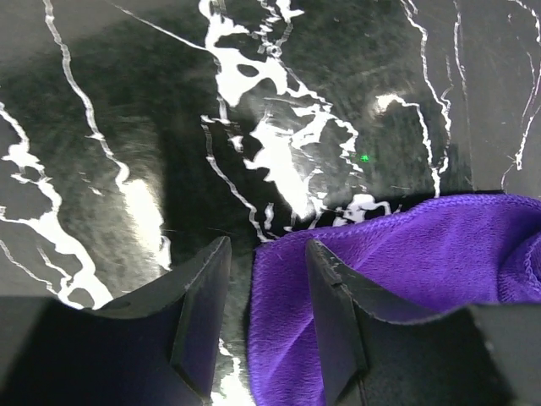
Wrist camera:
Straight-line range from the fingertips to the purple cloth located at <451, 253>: 4.0in.
